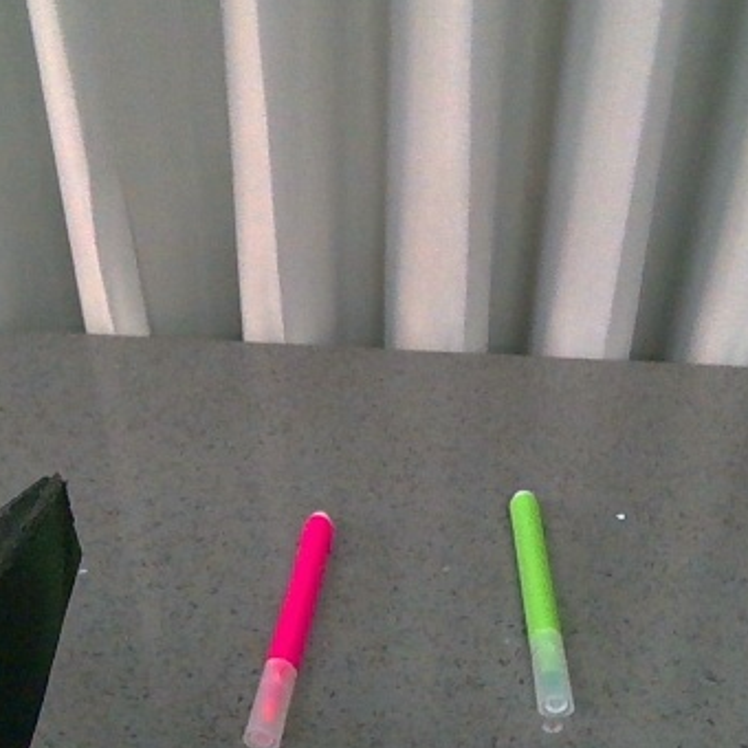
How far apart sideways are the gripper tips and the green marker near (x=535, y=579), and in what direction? For the green marker near (x=535, y=579): 83 mm to the right.
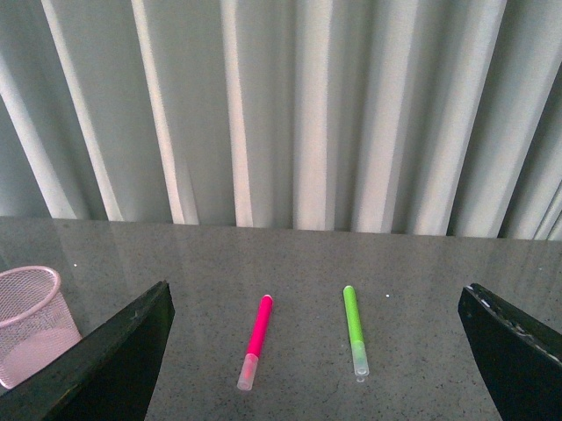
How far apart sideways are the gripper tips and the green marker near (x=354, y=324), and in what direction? For the green marker near (x=354, y=324): 81 mm to the right.
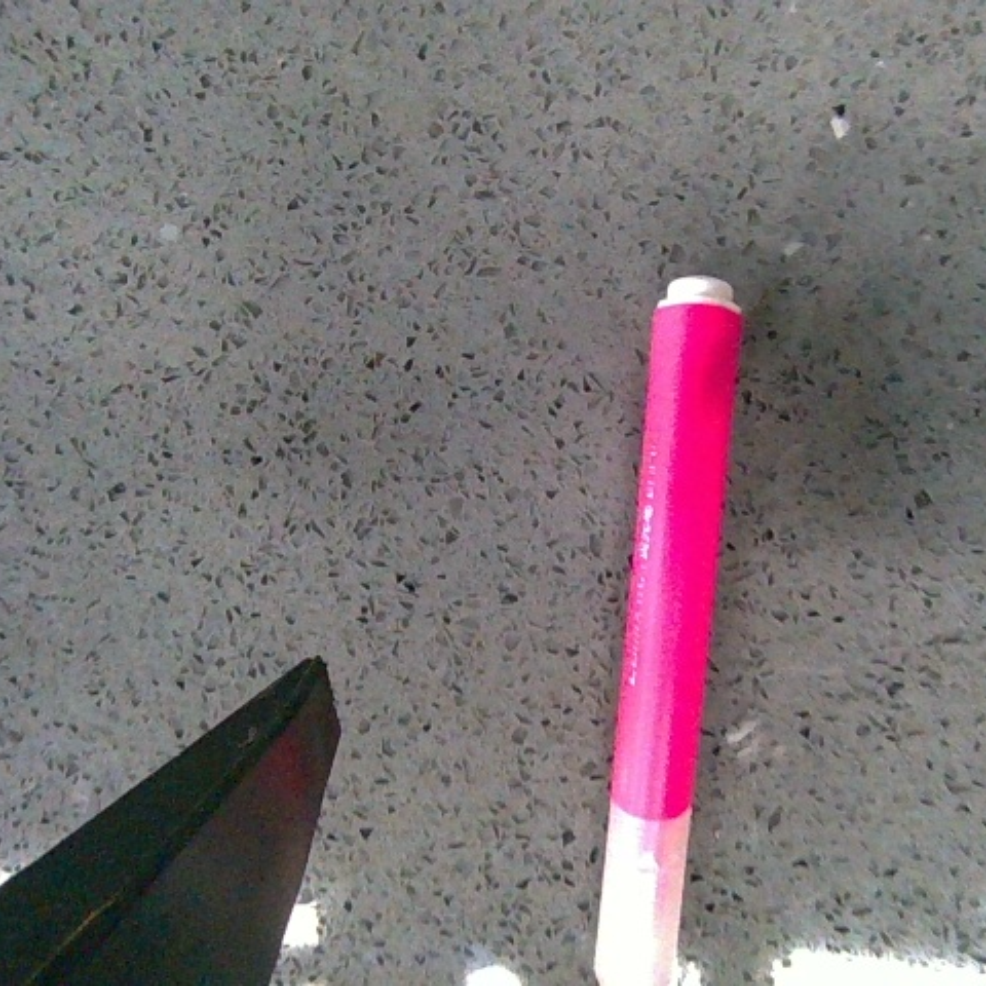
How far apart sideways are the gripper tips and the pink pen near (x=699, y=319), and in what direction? For the pink pen near (x=699, y=319): 11 mm to the right.
